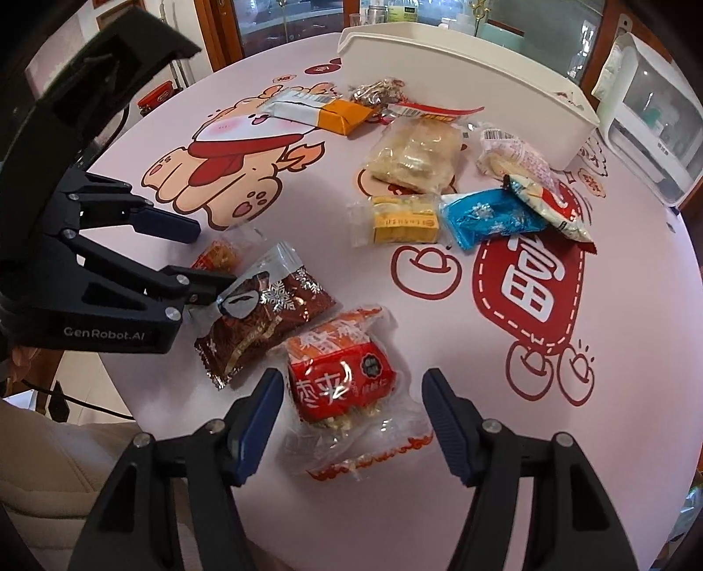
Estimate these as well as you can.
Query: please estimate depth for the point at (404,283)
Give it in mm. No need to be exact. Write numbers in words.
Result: One hundred fifty-nine millimetres
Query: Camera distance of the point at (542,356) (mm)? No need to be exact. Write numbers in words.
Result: One hundred thirty-eight millimetres
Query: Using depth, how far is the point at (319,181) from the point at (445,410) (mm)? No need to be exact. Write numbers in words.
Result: One hundred eighty-two millimetres
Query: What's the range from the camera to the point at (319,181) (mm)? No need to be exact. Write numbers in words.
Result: One hundred ninety-five millimetres
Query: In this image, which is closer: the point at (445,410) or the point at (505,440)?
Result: The point at (505,440)
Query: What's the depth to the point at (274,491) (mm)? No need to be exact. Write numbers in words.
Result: One hundred thirteen millimetres
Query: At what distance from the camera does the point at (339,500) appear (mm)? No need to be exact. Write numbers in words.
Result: One hundred eleven millimetres
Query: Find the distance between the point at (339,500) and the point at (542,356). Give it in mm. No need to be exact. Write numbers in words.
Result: One hundred forty-eight millimetres
